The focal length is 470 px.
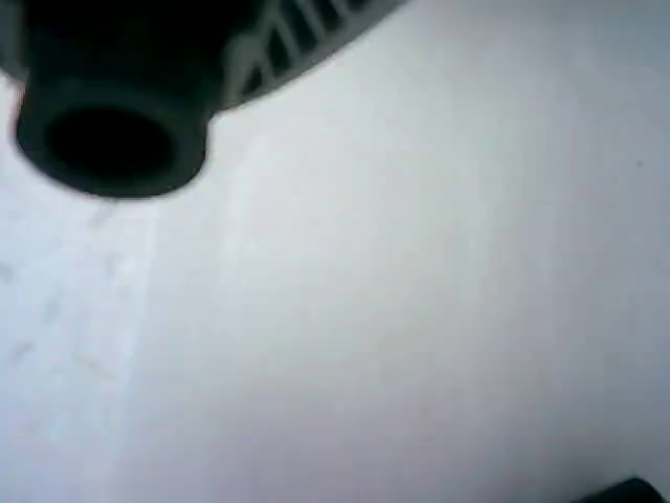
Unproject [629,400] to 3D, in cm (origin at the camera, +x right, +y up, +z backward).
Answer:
(14.3, -7.5, -24.0)

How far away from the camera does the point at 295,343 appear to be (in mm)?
236

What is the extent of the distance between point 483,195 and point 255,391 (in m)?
0.148

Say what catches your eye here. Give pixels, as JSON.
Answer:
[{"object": "sleeve", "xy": [110, 137]}]

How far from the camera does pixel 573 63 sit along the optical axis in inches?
8.56

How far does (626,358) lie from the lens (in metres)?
0.237

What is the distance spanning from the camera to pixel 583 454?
24.3cm

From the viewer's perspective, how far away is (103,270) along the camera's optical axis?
230 millimetres

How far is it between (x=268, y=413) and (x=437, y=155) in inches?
6.01

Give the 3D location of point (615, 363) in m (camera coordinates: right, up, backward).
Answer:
(0.134, -0.056, -0.237)

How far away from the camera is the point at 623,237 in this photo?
228mm

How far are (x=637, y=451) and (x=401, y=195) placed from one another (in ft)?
0.591

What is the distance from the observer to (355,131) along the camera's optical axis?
0.222 metres

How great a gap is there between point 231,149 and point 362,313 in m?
0.101

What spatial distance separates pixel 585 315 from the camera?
234mm
